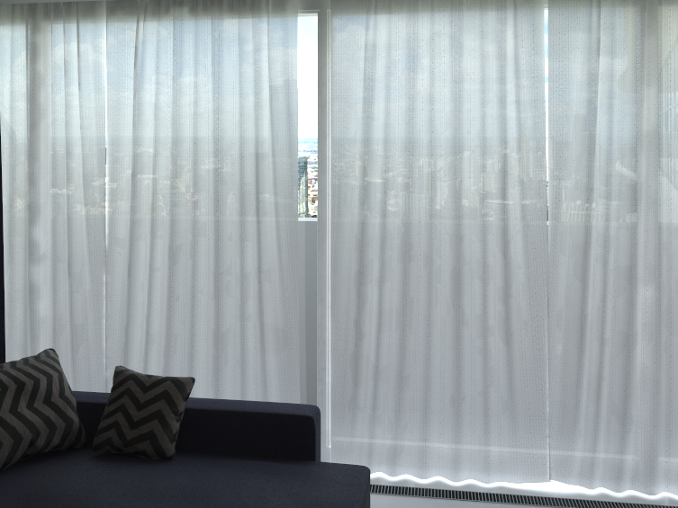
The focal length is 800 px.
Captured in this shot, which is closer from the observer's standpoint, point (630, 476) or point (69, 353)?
point (630, 476)

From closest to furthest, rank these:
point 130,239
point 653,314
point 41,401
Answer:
point 41,401 → point 653,314 → point 130,239

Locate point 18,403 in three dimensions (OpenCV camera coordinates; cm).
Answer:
(-143, 67, 359)

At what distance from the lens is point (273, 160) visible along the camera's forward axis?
14.0 ft

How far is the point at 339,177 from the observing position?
13.8 feet

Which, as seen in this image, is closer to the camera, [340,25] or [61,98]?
[340,25]

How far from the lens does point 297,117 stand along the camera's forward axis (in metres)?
4.26

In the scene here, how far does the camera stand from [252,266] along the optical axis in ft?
14.5

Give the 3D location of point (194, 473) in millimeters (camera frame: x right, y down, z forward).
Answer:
(-623, 931, 3517)

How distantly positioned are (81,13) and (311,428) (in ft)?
8.50

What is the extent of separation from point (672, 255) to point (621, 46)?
1081mm

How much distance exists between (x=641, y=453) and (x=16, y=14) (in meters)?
4.12

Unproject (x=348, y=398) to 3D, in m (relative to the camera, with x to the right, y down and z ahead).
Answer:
(0.04, 0.76, 4.36)

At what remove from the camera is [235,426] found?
382 centimetres

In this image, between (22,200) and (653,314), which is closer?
(653,314)

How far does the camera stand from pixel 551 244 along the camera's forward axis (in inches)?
162

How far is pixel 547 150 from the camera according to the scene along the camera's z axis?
4287 mm

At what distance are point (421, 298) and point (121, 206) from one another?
1748 millimetres

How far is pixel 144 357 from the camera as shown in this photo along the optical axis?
14.8ft

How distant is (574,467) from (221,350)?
6.28 feet

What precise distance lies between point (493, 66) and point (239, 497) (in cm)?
240

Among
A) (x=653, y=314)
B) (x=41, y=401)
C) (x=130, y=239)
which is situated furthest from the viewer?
(x=130, y=239)

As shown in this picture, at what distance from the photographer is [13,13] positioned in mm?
4372
